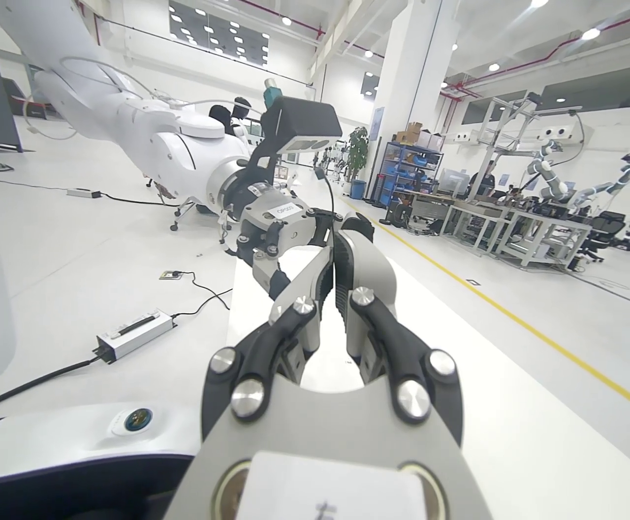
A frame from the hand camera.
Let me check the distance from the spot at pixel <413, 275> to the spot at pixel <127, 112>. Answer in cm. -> 256.0 centimeters
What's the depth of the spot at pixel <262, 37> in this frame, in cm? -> 613.5 centimeters
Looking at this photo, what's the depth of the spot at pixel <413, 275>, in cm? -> 247.9 centimeters
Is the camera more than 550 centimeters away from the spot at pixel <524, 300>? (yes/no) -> no
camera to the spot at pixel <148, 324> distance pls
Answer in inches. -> 43.1 inches
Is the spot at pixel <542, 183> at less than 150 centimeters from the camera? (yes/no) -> no
